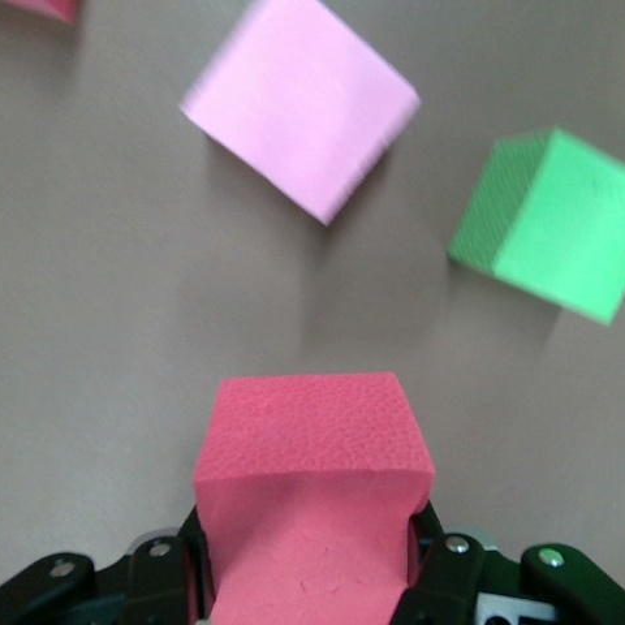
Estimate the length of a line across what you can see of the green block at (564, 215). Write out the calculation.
Real span: about 6.2 cm
Edges: (530, 292), (595, 149)
Span in pixels = sqrt((595 - 530)^2 + (292 - 149)^2) = 157 px
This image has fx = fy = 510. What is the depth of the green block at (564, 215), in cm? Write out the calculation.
Distance from the camera = focal length * real span / span in pixels = 510 * 6.2 / 157 = 20.1 cm
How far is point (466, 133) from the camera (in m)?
0.25
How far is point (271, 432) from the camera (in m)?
0.13
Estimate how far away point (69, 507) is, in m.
0.27
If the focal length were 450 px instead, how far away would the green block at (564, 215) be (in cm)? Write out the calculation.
Distance from the camera = focal length * real span / span in pixels = 450 * 6.2 / 157 = 17.8 cm
